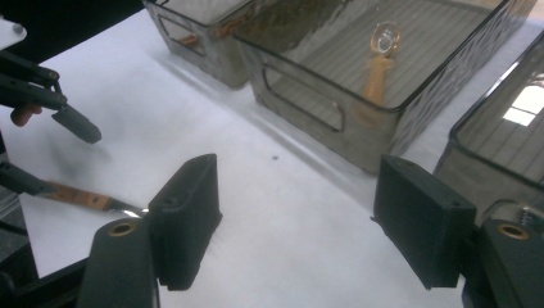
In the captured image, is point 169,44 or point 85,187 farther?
point 169,44

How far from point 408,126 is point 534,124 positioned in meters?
0.12

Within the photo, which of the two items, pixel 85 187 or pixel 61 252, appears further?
pixel 85 187

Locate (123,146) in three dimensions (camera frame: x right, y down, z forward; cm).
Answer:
(-15.4, -0.9, 28.9)

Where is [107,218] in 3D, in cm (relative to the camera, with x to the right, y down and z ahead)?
(-14.3, 5.6, 24.1)

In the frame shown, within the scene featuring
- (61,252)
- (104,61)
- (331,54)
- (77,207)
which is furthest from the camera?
(104,61)

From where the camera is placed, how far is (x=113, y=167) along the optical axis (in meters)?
0.27

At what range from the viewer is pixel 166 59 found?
36.8 centimetres

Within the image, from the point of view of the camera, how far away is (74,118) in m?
0.26

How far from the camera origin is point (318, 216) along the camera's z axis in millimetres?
208

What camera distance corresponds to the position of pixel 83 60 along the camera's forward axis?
40.4cm

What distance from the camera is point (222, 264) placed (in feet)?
0.66

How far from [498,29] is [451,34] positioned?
0.08 metres

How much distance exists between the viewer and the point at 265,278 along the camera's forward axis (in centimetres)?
18.9

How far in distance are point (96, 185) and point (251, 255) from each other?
170mm

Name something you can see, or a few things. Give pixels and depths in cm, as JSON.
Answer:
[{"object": "fork handle", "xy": [77, 195], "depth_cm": 24.9}]

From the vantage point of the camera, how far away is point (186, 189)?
0.243 feet

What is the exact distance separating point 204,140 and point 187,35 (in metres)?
0.12
